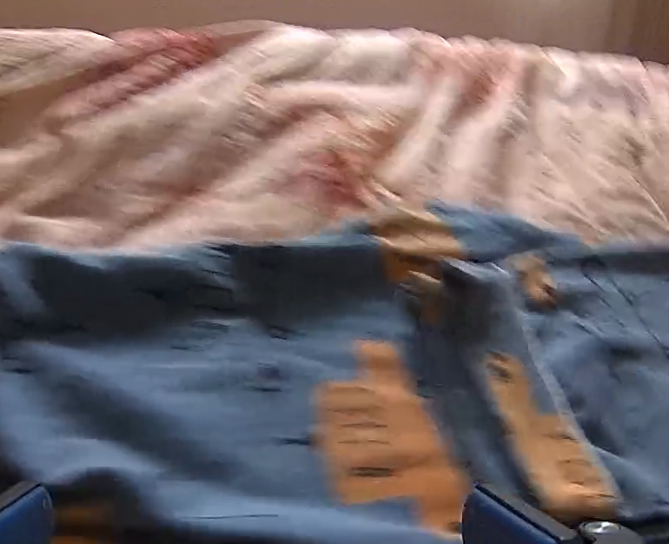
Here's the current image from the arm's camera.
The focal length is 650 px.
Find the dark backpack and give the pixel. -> Not in the image.
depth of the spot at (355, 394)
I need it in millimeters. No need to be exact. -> 232
